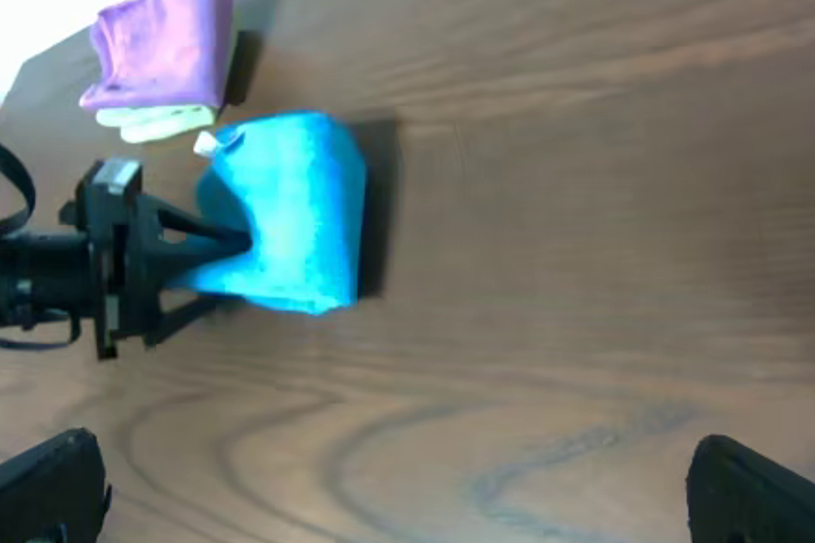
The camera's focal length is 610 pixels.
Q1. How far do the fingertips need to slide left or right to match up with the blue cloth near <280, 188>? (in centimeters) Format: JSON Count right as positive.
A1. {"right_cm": -6.9}

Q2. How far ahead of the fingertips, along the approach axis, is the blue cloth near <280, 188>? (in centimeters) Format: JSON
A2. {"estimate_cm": 28.5}

